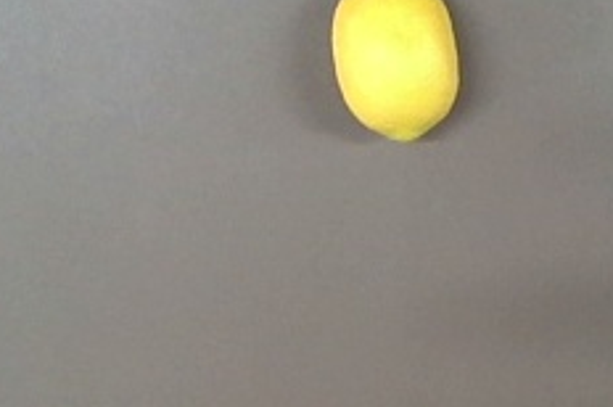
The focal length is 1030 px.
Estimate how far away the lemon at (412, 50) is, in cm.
50.7
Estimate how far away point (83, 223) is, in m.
0.576
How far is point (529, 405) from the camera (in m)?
0.595
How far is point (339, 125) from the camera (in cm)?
56.5
